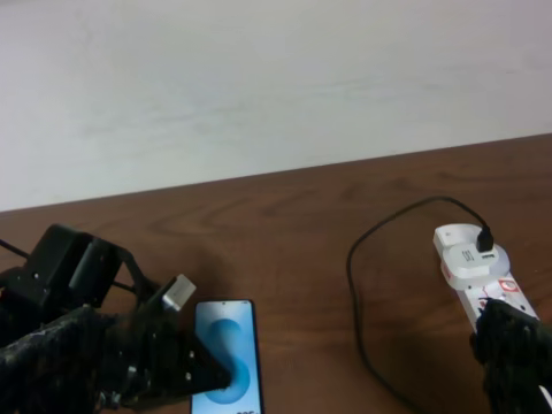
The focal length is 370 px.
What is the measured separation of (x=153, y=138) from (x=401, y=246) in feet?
1.448

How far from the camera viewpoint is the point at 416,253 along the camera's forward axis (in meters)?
0.514

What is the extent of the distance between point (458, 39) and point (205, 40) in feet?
1.218

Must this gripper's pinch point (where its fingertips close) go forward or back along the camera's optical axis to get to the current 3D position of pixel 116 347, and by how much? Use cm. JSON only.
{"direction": "forward", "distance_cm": 23.2}

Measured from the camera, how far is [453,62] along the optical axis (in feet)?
1.852

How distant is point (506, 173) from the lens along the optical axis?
596 mm

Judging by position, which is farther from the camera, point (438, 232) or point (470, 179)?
point (470, 179)

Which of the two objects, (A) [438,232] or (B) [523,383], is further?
(A) [438,232]

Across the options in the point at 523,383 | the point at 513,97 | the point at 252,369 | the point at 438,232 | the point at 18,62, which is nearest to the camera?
the point at 523,383

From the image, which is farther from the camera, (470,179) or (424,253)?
(470,179)

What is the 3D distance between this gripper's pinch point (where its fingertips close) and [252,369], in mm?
367

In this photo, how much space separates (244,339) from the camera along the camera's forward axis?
17.98 inches

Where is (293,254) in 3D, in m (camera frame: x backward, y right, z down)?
(-0.553, 0.027, 0.070)

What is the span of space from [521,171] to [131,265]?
59.4cm

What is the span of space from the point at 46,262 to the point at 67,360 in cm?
27.6

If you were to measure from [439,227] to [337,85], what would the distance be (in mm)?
266

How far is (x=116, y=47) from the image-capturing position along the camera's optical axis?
54.3cm

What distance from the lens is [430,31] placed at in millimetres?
534

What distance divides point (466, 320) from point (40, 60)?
0.683 meters

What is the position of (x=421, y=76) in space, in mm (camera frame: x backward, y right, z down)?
(-577, 228, -204)

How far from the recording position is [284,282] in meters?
0.520

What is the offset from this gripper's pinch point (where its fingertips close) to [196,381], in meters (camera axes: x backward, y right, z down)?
(-0.275, -0.080, 0.138)

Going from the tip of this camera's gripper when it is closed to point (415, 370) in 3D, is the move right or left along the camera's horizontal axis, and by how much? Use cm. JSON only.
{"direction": "right", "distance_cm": 15.1}

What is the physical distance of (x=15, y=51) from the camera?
54.5 cm

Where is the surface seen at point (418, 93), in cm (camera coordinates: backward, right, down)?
(-59.7, 23.0, -18.3)

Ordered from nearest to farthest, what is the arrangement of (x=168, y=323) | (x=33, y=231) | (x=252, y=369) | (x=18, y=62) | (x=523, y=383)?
(x=523, y=383) → (x=168, y=323) → (x=252, y=369) → (x=18, y=62) → (x=33, y=231)

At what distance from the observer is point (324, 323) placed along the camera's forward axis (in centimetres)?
46.4
